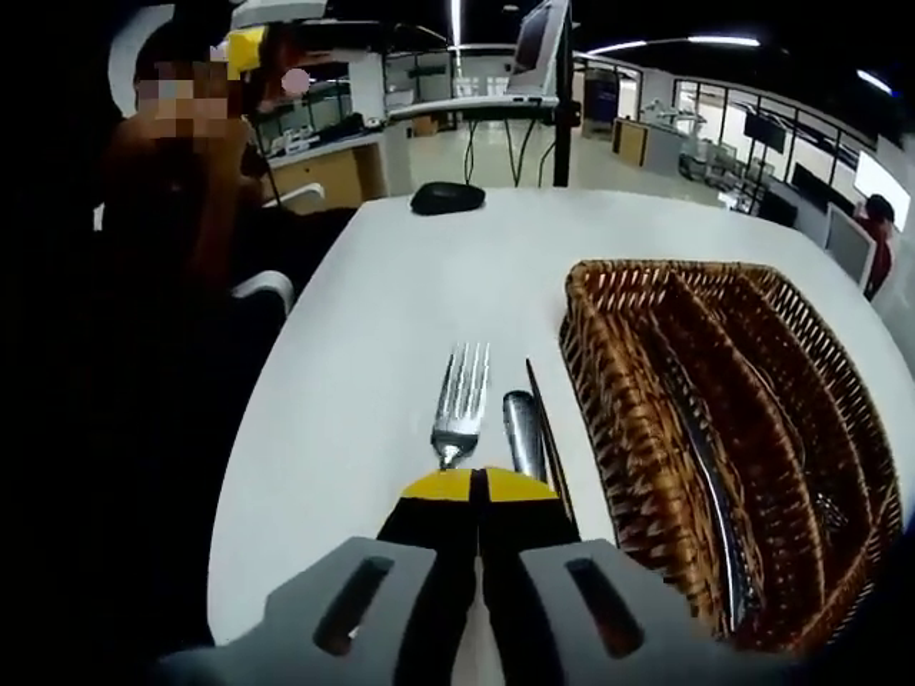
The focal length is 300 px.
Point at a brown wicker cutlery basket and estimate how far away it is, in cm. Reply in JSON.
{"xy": [694, 342], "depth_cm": 15.8}
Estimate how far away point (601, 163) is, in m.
3.917
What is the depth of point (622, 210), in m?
0.378
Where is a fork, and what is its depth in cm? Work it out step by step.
Position in the image: (462, 400)
Edges: (439, 402), (484, 411)
Size in the image = sqrt((484 - 439)**2 + (411 - 402)**2) = 46 px
Real size ~ 2.6 cm
Depth = focal length * real size / size in the image = 300 * 2.6 / 46 = 17.0 cm
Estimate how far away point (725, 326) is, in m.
0.194
